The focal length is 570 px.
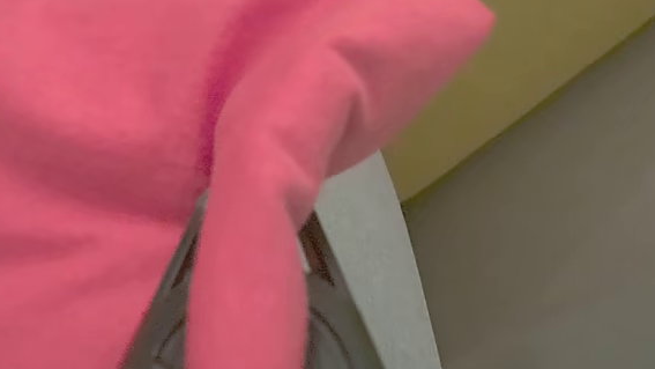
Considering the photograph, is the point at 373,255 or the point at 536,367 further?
the point at 536,367

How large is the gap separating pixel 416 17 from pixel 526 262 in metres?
0.531

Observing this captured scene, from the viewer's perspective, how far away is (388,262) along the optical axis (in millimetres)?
330

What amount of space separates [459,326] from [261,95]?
607 mm

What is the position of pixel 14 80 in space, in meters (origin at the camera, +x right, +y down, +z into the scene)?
(-0.059, -0.019, 0.099)

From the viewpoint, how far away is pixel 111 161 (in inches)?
3.81

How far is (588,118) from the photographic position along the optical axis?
548 mm

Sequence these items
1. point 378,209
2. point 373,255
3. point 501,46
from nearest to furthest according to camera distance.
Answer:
point 373,255, point 378,209, point 501,46

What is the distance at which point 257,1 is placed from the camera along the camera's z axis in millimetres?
106

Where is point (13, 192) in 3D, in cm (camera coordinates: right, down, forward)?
(-5.8, 0.2, 9.9)

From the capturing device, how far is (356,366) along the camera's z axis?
0.067 m

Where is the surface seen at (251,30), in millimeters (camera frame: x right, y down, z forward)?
(-14, -29, 105)

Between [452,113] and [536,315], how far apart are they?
0.688 ft

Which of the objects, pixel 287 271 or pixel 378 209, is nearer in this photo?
pixel 287 271

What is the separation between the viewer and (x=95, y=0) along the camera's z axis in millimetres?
112

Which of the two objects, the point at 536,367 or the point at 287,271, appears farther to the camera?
the point at 536,367

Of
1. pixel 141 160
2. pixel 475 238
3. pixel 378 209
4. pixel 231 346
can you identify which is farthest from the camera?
pixel 475 238

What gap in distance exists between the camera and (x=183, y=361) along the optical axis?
68mm

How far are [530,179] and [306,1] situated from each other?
52.5 centimetres

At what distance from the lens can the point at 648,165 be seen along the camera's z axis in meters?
0.508

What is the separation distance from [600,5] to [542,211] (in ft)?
0.656

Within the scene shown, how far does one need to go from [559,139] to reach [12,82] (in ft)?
1.781

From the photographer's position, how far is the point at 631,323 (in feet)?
1.904
